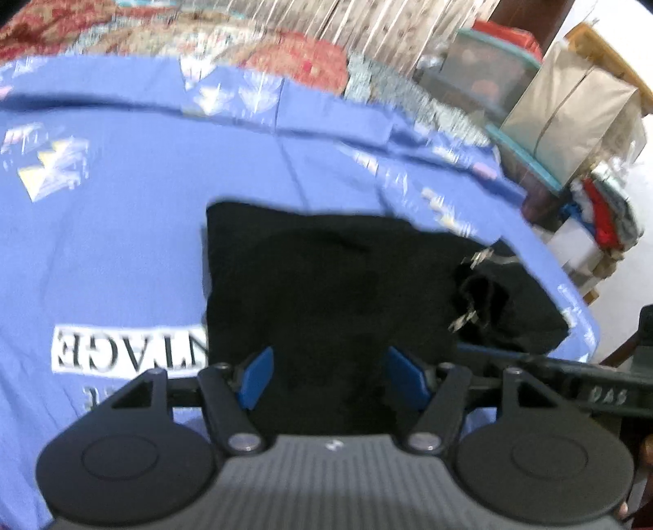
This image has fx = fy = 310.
distance from camera to the point at 466,270 (millimeters)? Roughly is fine. Write numbers in words.
Answer: two hundred ninety-eight millimetres
Given the point at 109,323 and the point at 486,208, return the one closer to the camera.
Answer: the point at 109,323
Tell me the distance from the viewpoint to the point at 408,190. Measure in millimeters. Roughly is fine. Write numbers in words.
Answer: four hundred seventy-five millimetres
Please report how much more distance separates the camera from the point at 467,204 than from the point at 230,343. Measure in millimeters. Roughly is fine. Write numbers in words.
Answer: three hundred seventy-five millimetres
